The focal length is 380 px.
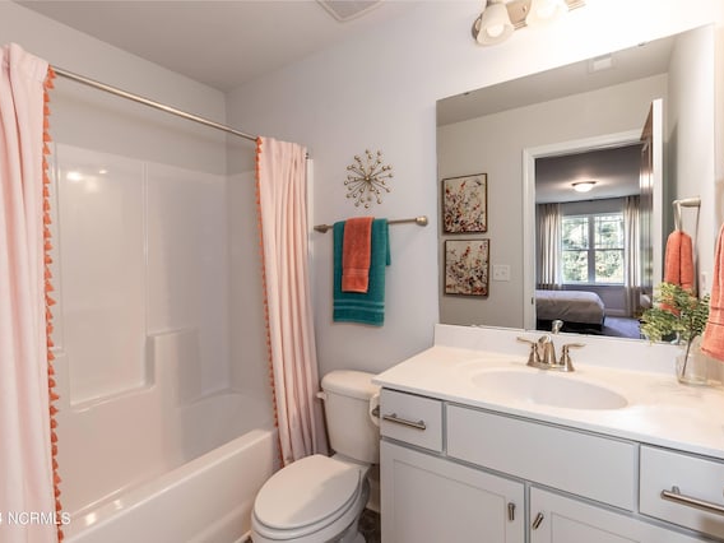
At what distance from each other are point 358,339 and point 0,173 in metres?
1.50

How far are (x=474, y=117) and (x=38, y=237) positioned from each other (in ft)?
5.37

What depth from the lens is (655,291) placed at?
1276mm

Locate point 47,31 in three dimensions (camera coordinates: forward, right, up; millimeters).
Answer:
(1798, -1475, 1129)

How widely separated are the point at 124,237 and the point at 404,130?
160 cm

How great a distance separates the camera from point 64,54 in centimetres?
186

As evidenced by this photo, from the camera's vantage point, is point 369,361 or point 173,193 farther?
point 173,193

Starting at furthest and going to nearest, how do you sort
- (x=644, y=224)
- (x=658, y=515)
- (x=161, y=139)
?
1. (x=161, y=139)
2. (x=644, y=224)
3. (x=658, y=515)

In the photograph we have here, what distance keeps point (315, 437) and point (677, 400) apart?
1537mm

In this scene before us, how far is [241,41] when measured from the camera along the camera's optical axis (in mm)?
1989

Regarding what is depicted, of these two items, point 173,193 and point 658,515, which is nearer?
point 658,515

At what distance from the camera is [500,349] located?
1560 mm

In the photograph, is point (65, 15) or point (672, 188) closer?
point (672, 188)

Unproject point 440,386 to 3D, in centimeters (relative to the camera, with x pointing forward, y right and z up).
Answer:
(121, 25, -37)

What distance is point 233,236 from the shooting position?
2.56m

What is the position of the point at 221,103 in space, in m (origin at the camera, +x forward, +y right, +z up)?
(2.58, -0.95, 1.13)

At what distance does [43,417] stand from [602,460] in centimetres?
156

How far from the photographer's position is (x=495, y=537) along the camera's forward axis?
1.09 m

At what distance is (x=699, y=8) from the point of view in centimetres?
120

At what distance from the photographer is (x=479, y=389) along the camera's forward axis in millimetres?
1194

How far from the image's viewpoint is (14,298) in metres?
1.12

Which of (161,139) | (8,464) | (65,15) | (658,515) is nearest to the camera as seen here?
(658,515)

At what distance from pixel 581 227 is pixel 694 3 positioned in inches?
29.8
